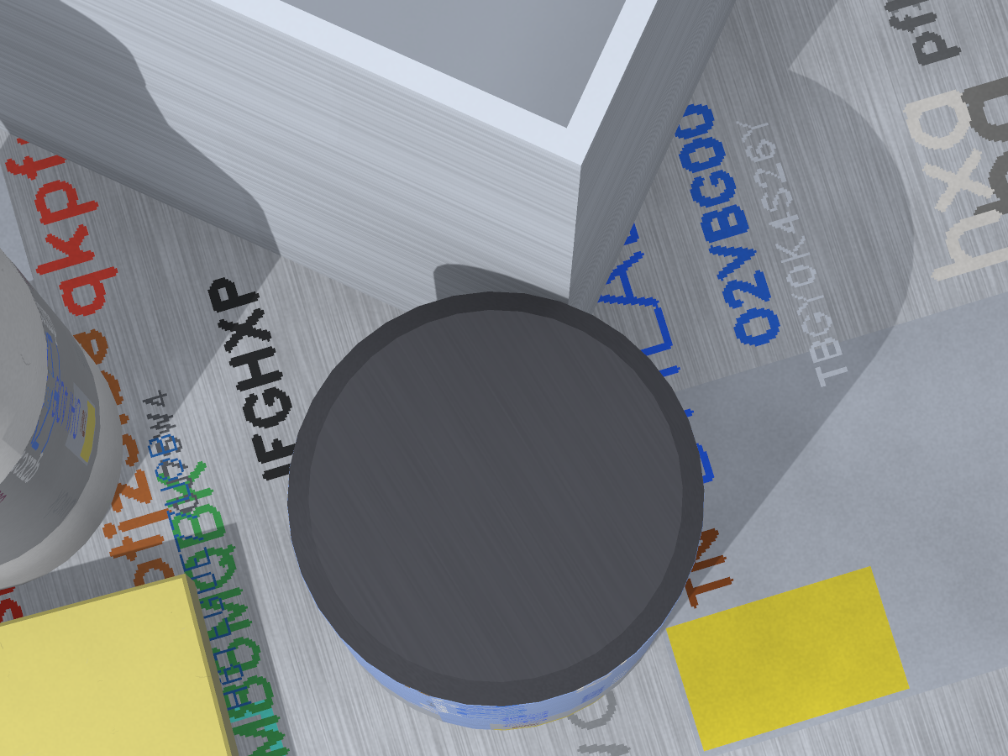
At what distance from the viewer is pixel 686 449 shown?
59.7cm

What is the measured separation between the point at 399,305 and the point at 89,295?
0.066m

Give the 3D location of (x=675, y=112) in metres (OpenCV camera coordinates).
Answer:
(0.035, -0.054, 0.683)

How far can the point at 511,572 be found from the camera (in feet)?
1.944

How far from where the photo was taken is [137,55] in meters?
0.564

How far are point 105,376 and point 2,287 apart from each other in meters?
0.144

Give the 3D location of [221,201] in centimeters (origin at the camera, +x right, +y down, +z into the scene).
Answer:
(-5.7, -3.5, 67.6)

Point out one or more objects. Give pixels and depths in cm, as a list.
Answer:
- can (496, 507): 59.4 cm

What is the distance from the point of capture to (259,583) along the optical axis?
0.703m

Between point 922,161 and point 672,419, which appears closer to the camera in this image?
point 672,419

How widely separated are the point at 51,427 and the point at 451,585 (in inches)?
3.09

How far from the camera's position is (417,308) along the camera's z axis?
23.74 inches

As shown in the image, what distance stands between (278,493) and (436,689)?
0.122m

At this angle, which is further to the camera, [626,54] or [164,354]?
[164,354]

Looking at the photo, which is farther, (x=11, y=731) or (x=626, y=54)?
(x=11, y=731)

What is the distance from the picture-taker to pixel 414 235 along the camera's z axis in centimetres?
61.3

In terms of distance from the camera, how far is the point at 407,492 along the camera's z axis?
59.5cm

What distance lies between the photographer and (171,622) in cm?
67.9
